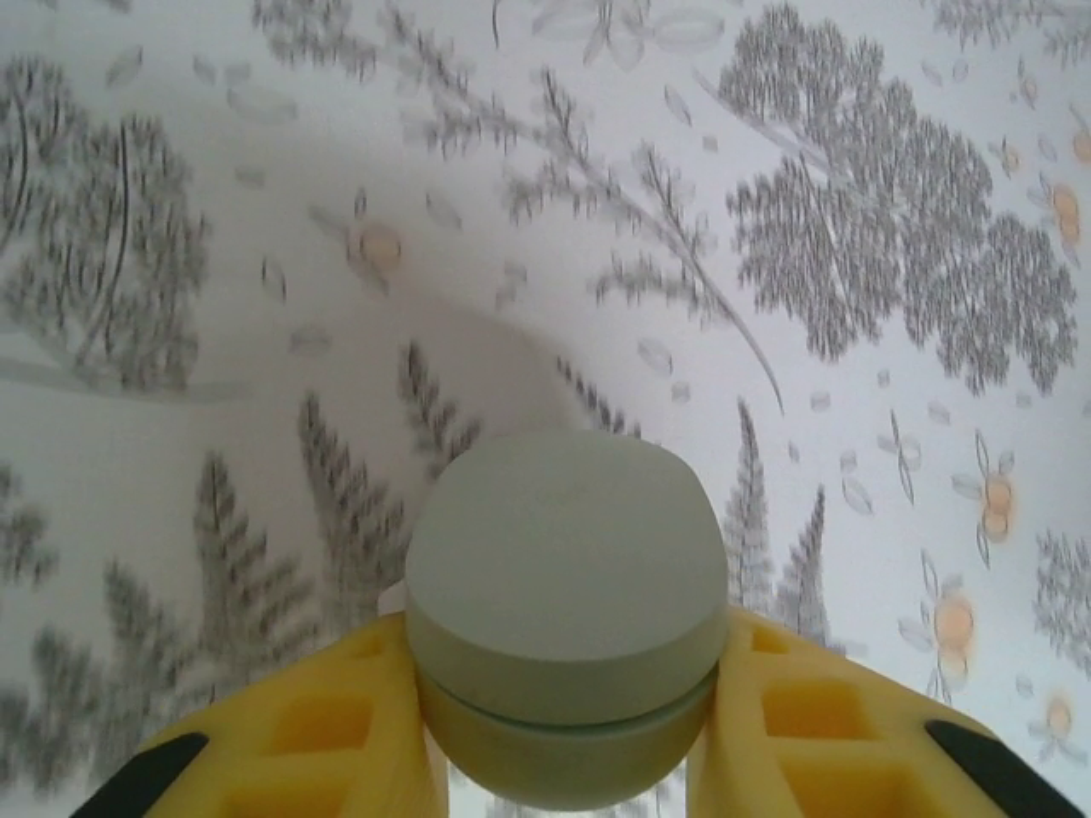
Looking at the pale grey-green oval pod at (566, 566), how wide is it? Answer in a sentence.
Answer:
The pale grey-green oval pod at (566, 566) measures 3.6 centimeters across.
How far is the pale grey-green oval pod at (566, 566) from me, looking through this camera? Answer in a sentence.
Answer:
From the lens, the pale grey-green oval pod at (566, 566) is about 7.5 centimeters away.
